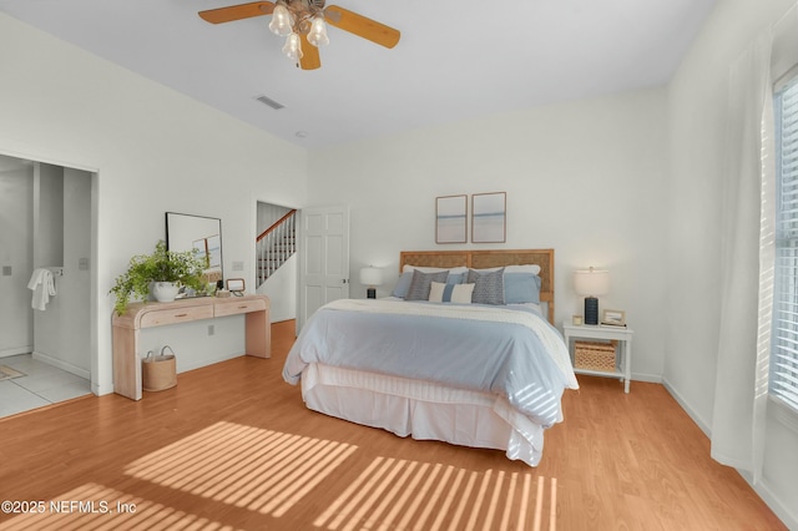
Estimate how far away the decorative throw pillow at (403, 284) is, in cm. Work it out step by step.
Edges: (406, 271), (397, 298)
Real span ≈ 33.0 cm
Apparent span = √((406 - 397)² + (298 - 271)²) = 28 px
Focal length ≈ 360 px
Distance from the camera = focal length · real span / apparent span = 360 · 33.0 / 28 = 424.3 cm
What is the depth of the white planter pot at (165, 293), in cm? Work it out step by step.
Edges: (151, 291), (179, 291)
Real span ≈ 26.3 cm
Apparent span = 179 - 151 = 28 px
Distance from the camera = focal length · real span / apparent span = 360 · 26.3 / 28 = 338.1 cm
